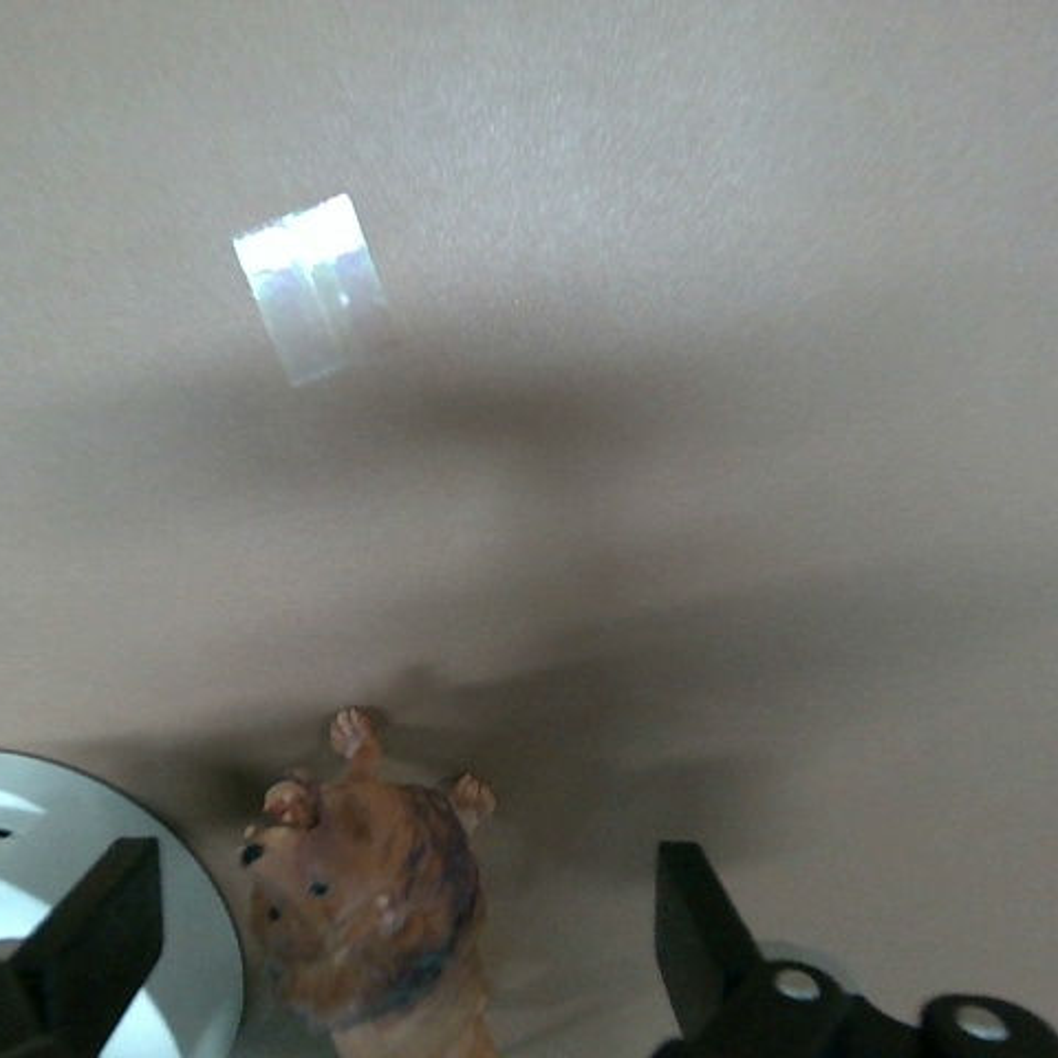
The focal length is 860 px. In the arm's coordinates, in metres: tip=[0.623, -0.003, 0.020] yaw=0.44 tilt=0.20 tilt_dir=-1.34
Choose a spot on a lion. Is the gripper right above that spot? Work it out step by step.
Lion: at (371, 893)
Where the gripper would land: (411, 861)
Error right in the image ≈ -0.001 m
Error up in the image ≈ 0.023 m (measured in the arm's xy plane; from this camera angle, the point appears below the landing spot)
Image right, in the arm's axes = (cos(yaw), sin(yaw)) = (cos(0.44), sin(0.44)) = (0.905, 0.426)
Image up, in the arm's axes = (-sin(yaw), cos(yaw)) = (-0.426, 0.905)
Move = error right * image right + error up * image up = -0.001 * (0.905, 0.426) + 0.023 * (-0.426, 0.905) = (-0.011, 0.020) m
Target = tip + move = (0.623, -0.003) + (-0.011, 0.020) = (0.612, 0.017) m
Distance to move = sqrt((-0.011)^2 + 0.020^2) = 0.023 m
Lined up (within 0.02 m)? 0.023 >= 0.02, so no
